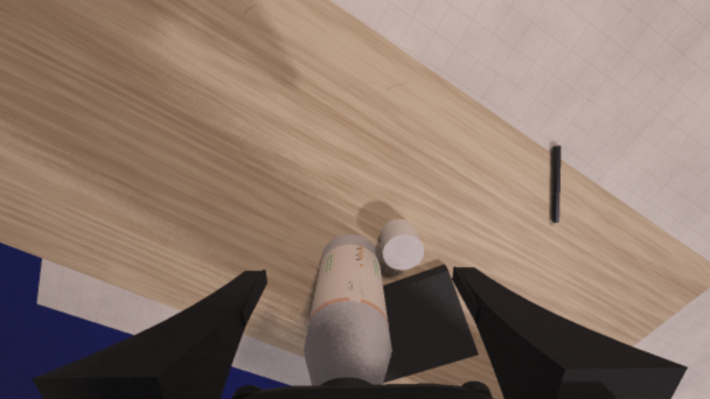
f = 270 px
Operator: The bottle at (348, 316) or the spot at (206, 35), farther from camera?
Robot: the spot at (206, 35)
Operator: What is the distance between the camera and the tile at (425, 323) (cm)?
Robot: about 22.7 cm
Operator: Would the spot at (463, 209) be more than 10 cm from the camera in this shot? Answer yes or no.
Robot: yes
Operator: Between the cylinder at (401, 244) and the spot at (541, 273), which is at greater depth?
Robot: the spot at (541, 273)
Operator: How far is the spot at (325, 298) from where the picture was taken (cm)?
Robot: about 14.7 cm
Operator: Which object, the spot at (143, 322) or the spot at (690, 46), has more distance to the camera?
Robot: the spot at (143, 322)
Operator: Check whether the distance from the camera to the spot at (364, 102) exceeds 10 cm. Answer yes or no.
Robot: yes
